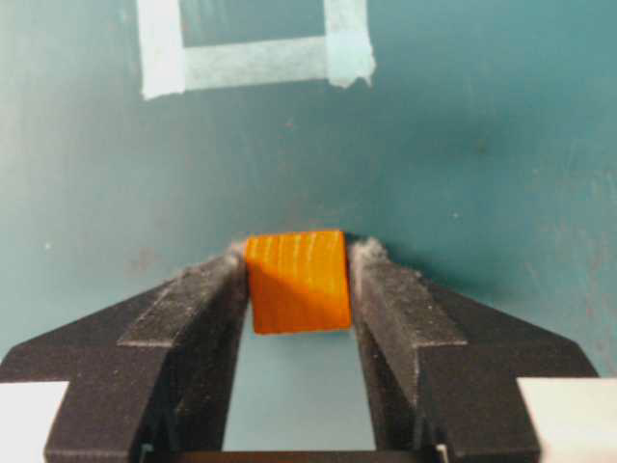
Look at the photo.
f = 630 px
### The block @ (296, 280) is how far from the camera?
6.7 in or so.

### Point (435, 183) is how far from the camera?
6.8 in or so.

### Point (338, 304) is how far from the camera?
6.7 in or so.

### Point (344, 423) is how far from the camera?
6.9 in or so.

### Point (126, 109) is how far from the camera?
6.9 in or so.

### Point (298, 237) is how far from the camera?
6.8 in or so.

